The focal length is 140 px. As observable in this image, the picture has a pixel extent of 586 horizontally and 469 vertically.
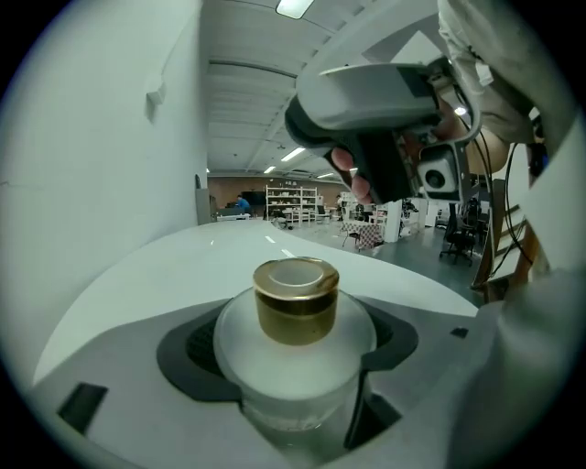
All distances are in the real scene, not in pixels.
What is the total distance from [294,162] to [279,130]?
182.5 cm

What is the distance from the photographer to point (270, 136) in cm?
266.9

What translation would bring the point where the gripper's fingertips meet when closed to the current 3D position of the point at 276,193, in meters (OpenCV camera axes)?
(-0.614, -1.511, 5.020)

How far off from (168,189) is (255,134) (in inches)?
120.66

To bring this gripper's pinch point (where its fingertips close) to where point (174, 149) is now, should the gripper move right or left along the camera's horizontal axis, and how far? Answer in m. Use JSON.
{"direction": "left", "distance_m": 0.670}

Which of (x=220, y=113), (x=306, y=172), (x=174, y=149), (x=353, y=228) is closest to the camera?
(x=174, y=149)

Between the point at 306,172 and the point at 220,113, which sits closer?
the point at 220,113

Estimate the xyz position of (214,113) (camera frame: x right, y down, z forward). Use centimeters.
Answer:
(-134.5, -207.5, 177.6)

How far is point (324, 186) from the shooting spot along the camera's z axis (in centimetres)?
533.0

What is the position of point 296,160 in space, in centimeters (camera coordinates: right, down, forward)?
(14.3, -243.2, 440.9)

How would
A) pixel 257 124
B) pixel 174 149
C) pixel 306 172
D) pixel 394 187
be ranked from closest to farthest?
pixel 394 187, pixel 174 149, pixel 257 124, pixel 306 172

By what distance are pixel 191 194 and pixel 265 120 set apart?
2272 millimetres

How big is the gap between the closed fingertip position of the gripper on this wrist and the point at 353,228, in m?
3.29

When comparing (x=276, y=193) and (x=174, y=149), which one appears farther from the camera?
(x=276, y=193)

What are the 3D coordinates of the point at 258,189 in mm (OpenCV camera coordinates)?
(-1284, -1655, 5127)

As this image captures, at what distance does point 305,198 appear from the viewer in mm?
5257

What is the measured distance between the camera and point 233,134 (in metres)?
2.65

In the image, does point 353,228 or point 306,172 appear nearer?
point 353,228

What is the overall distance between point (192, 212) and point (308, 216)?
4809 millimetres

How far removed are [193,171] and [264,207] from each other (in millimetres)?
4260

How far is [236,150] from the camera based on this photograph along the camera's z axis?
3.57 meters

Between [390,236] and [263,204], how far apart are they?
442.6 cm

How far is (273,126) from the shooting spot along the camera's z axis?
2347 mm

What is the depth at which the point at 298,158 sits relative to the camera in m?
4.30

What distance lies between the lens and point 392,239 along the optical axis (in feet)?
10.43

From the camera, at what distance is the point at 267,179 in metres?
5.12
